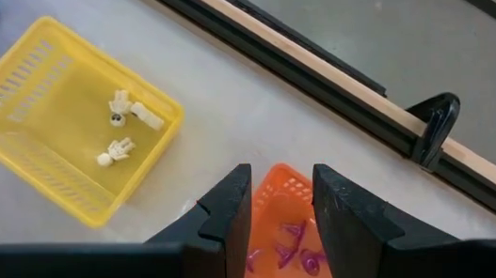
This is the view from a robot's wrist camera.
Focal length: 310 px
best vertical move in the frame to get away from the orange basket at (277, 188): up
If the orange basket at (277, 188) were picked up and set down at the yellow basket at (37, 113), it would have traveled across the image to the left.
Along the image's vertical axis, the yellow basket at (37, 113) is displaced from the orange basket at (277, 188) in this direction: up.
